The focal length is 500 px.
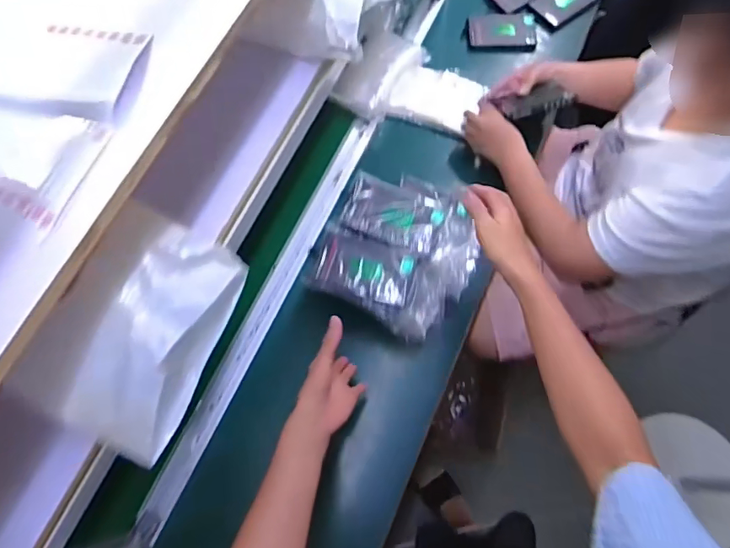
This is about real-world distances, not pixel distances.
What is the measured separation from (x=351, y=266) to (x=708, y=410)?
1.188m

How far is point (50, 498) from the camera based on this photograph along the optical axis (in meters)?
0.519

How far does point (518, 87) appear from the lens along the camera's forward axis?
2.852 ft

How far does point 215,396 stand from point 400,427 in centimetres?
29.4

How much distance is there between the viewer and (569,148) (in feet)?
3.378

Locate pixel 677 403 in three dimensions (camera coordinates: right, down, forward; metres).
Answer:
(0.849, 0.352, 1.354)

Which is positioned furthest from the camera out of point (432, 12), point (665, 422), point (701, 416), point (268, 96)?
point (701, 416)

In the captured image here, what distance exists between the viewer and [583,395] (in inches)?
19.72

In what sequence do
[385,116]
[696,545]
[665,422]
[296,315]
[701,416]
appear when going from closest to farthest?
[696,545], [296,315], [385,116], [665,422], [701,416]

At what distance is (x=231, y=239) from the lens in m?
0.623

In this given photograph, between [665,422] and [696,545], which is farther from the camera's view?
[665,422]

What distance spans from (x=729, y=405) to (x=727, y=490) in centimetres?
23.8

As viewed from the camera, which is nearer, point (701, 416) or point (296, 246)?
point (296, 246)

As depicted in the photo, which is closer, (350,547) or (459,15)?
(350,547)

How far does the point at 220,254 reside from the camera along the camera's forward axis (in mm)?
547

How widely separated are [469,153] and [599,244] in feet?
0.937

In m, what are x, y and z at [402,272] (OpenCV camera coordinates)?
(0.052, -0.002, 0.689)

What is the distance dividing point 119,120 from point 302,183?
55.2cm

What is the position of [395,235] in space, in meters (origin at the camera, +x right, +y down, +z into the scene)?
(0.043, -0.054, 0.700)

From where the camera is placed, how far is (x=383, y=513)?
71.4 centimetres

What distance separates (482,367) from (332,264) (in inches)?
26.18

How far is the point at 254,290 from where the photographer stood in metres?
0.840

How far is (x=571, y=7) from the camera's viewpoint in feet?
3.347
